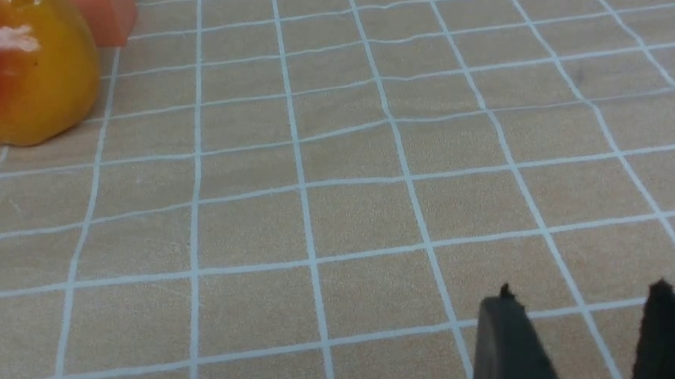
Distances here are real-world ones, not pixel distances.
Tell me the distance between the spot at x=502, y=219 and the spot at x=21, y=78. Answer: 21.9 cm
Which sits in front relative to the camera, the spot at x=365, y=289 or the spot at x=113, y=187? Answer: the spot at x=365, y=289
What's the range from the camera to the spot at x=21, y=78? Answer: 30.8 cm
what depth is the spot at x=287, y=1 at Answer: 43.9 cm
